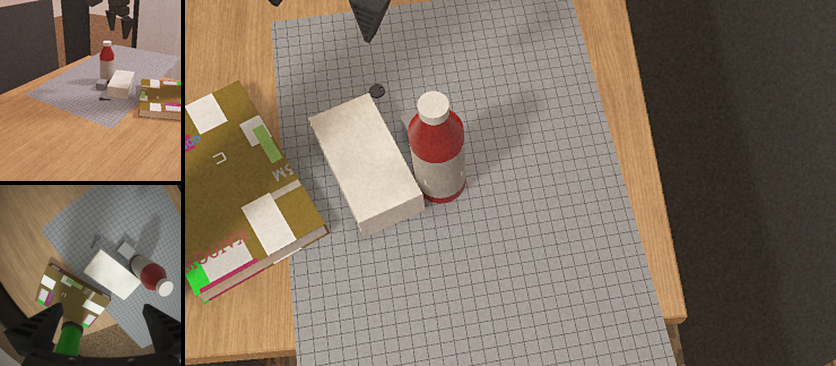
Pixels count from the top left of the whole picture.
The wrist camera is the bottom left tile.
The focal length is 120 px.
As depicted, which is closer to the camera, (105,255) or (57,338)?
(105,255)

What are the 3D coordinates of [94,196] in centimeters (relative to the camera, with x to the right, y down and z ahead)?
(0.7, -21.5, 26.6)

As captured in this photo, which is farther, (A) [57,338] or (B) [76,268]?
(A) [57,338]

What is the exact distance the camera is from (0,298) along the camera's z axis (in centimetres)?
37.3

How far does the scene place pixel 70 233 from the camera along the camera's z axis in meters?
0.309

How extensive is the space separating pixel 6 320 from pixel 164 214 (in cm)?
66.0

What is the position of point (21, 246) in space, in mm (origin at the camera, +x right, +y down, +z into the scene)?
(-231, -96, 333)

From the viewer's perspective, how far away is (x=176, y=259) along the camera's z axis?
30.3cm

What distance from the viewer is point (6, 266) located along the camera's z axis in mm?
365

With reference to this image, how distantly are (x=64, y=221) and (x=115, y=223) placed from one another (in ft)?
0.465

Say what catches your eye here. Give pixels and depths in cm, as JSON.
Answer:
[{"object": "key", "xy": [95, 240], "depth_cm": 30.7}, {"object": "box", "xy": [112, 274], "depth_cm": 29.5}, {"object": "block", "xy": [125, 250], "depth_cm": 28.3}, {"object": "bottle", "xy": [151, 275], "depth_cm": 19.7}, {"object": "book", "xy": [71, 295], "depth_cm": 34.8}]

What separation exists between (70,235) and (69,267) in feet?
0.313

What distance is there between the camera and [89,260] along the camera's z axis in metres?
0.332

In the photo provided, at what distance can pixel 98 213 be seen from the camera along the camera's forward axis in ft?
0.927

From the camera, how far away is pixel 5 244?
1.102ft

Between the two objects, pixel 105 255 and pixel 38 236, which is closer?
pixel 105 255

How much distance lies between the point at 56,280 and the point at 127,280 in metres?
0.204

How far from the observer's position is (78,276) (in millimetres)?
354
